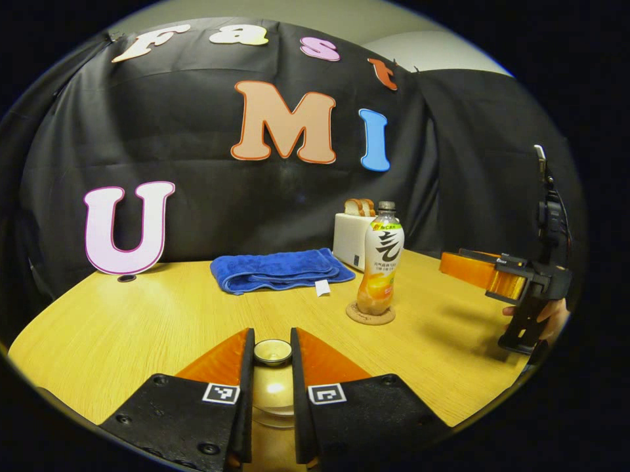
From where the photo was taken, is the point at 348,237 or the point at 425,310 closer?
the point at 425,310

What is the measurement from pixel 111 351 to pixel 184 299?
0.190 meters

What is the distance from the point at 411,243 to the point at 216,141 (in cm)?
99.1

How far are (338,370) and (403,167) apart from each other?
99.0 centimetres

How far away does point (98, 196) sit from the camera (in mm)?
341

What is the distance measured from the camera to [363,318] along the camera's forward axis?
300mm

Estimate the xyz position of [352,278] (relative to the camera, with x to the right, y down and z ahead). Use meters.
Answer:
(0.091, 0.113, 0.485)

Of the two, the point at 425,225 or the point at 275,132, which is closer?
the point at 275,132

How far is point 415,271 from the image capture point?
573 mm

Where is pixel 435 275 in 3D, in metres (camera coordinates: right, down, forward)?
(0.355, 0.122, 0.529)

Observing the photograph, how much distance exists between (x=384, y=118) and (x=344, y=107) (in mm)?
228

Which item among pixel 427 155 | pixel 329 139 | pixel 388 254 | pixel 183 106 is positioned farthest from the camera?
pixel 427 155

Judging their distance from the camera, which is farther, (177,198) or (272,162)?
(272,162)

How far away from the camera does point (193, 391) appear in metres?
0.054

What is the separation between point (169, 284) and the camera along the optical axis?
364 mm

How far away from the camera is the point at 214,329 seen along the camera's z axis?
244mm

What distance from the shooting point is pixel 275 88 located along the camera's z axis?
52.7 cm

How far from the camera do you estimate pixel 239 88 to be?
18.55 inches

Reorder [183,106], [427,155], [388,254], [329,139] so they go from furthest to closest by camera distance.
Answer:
[427,155], [329,139], [183,106], [388,254]

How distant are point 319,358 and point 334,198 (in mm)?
666

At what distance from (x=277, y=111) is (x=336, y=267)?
559 mm

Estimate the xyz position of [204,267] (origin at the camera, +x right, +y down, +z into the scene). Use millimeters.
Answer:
(-292, 97, 499)

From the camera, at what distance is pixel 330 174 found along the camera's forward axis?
2.305 ft
